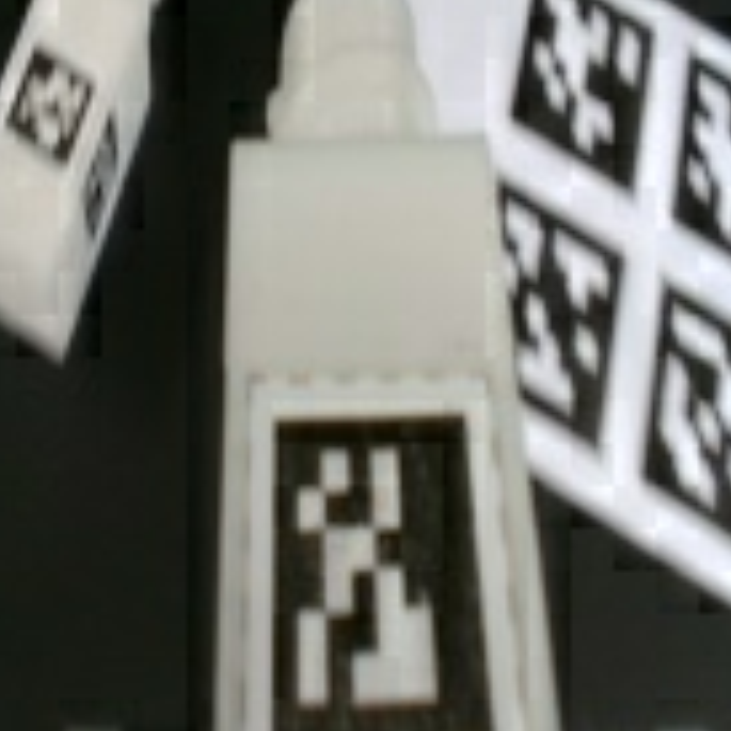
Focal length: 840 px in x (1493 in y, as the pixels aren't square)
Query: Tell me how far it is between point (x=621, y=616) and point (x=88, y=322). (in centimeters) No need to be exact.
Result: Approx. 18 centimeters
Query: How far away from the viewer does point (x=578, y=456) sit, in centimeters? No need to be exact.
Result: Approx. 28 centimeters
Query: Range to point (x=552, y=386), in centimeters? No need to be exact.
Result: Approx. 29 centimeters
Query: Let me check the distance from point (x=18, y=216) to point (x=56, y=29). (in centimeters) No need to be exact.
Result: Approx. 4 centimeters
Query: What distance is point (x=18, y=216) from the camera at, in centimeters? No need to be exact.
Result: Approx. 24 centimeters
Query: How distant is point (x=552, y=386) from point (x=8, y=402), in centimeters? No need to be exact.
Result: Approx. 17 centimeters
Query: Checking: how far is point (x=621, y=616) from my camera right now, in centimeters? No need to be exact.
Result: Approx. 27 centimeters
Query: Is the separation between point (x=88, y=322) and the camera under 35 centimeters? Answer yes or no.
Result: Yes
